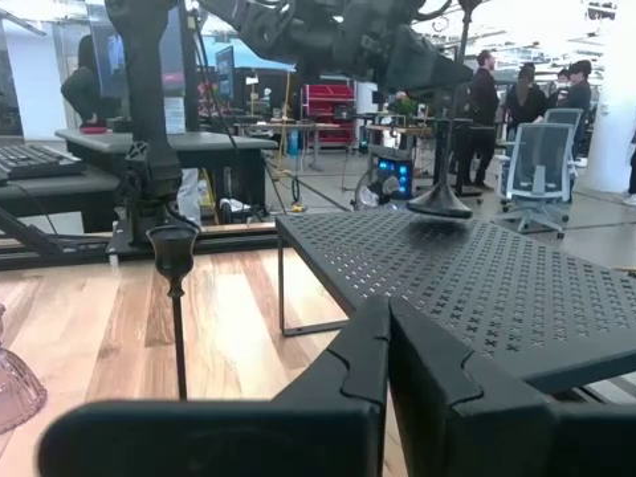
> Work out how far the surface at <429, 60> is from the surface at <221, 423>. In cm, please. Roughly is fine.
Around 44 cm
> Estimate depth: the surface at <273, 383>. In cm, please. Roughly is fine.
Around 41 cm
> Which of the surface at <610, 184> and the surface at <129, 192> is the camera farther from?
The surface at <610, 184>
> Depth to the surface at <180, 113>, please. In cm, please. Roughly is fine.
Around 144 cm
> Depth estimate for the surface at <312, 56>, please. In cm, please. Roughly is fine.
Around 49 cm
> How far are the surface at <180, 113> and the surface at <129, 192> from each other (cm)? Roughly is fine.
Around 81 cm
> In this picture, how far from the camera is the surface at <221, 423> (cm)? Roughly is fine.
Around 4 cm
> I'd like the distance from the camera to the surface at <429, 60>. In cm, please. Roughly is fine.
Around 41 cm
